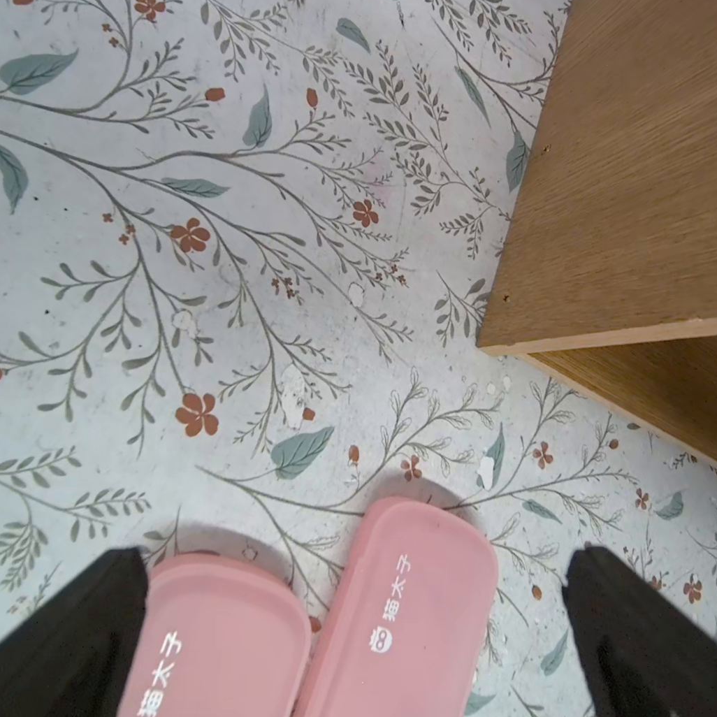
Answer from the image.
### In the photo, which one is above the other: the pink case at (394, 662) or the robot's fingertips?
the robot's fingertips

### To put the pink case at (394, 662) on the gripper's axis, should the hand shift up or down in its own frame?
down

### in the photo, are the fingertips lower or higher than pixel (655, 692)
higher

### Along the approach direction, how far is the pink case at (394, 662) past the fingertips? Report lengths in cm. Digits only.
5.3

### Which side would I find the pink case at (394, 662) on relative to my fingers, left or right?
right

